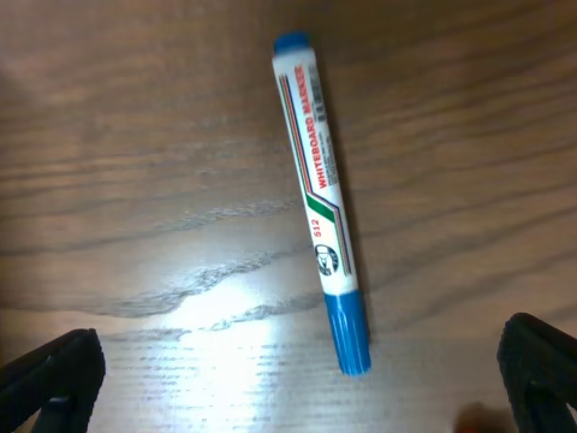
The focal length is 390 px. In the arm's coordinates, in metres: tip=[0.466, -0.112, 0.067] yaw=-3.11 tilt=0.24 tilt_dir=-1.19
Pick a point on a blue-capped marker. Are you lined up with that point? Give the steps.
Blue-capped marker: pixel (295, 64)
Where the gripper would land: (305, 258)
Offset right in the image ≈ -0.004 m
Offset up in the image ≈ 0.078 m
Image right, in the arm's axes = (cos(yaw), sin(yaw)) = (cos(-3.11), sin(-3.11)) = (-1.000, -0.032)
Image up, in the arm's axes = (-sin(yaw), cos(yaw)) = (0.032, -1.000)
Move = offset right × image right + offset up × image up = -0.004 × (-1.000, -0.032) + 0.078 × (0.032, -1.000) = (0.006, -0.078) m
Goal = tip + move = (0.466, -0.112) + (0.006, -0.078) = (0.472, -0.190) m
Length of the move = √(0.006² + (-0.078)²) = 0.078 m
Lined up (within 0.02 m)? 0.078 ≥ 0.02, so no
